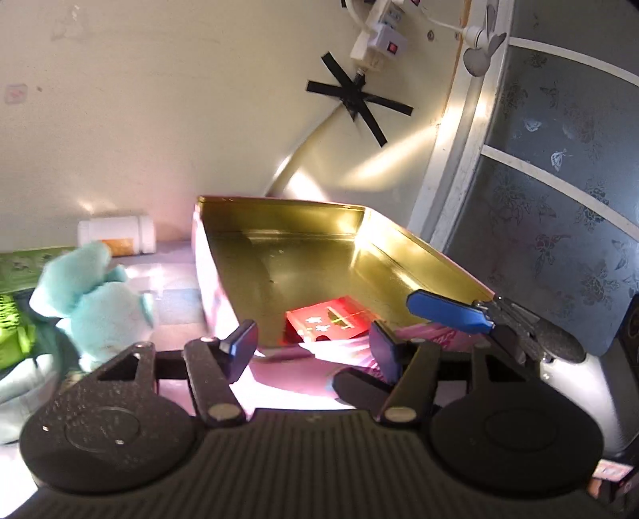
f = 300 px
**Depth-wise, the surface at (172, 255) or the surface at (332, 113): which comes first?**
the surface at (172, 255)

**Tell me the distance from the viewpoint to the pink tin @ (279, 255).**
around 42.8cm

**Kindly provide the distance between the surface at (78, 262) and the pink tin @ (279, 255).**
around 28.2cm

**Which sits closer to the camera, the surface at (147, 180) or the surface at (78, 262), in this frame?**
the surface at (78, 262)

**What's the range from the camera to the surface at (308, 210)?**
around 48.5cm

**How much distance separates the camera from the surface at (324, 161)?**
around 47.6cm

